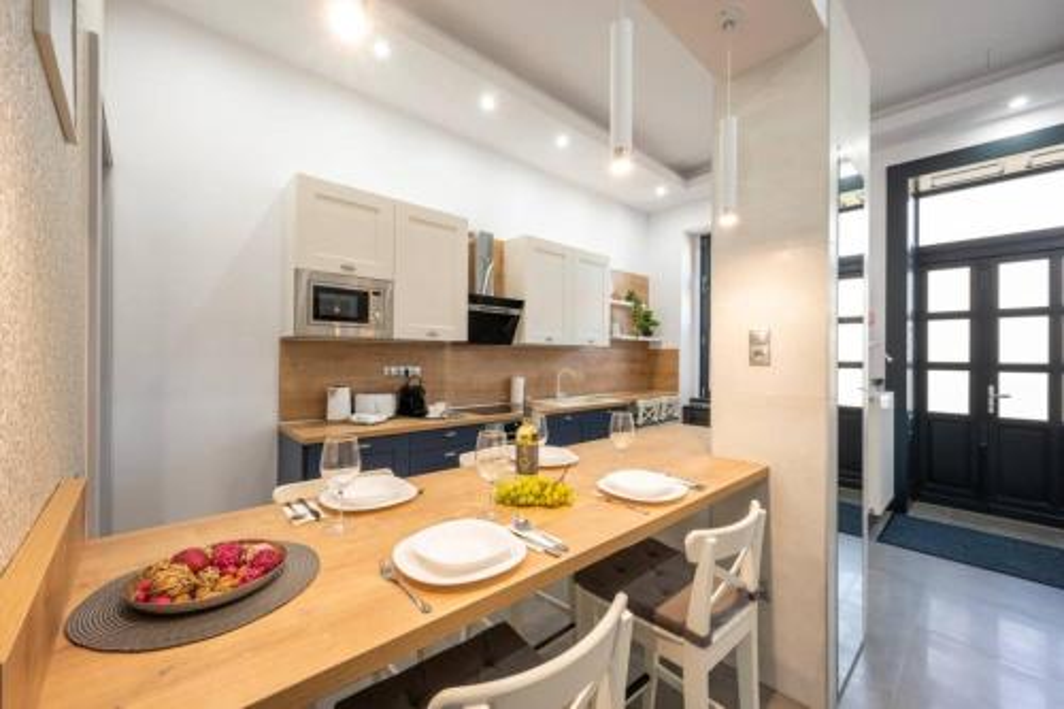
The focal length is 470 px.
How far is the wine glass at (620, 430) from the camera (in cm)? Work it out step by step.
Endpoints: (621, 410), (621, 450)
True size ≈ 16.1 cm
Size in pixels = 450 − 410 = 40 px
Distance from the camera = focal length × true size ÷ size in pixels = 470 × 16.1 ÷ 40 = 189.2 cm
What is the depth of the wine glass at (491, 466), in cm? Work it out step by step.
Endpoints: (488, 426), (494, 518)
True size ≈ 26.9 cm
Size in pixels = √((494 − 488)² + (518 − 426)²) = 92 px
Distance from the camera = focal length × true size ÷ size in pixels = 470 × 26.9 ÷ 92 = 137.4 cm
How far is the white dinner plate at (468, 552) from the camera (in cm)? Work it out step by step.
Endpoints: (393, 565), (523, 541)
True size ≈ 28.2 cm
Size in pixels = √((523 − 393)² + (565 − 541)²) = 132 px
Distance from the camera = focal length × true size ÷ size in pixels = 470 × 28.2 ÷ 132 = 100.4 cm
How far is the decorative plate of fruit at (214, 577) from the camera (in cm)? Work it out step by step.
Endpoints: (125, 594), (286, 558)
True size ≈ 29.8 cm
Size in pixels = √((286 − 125)² + (594 − 558)²) = 165 px
Distance from the camera = focal length × true size ÷ size in pixels = 470 × 29.8 ÷ 165 = 84.9 cm
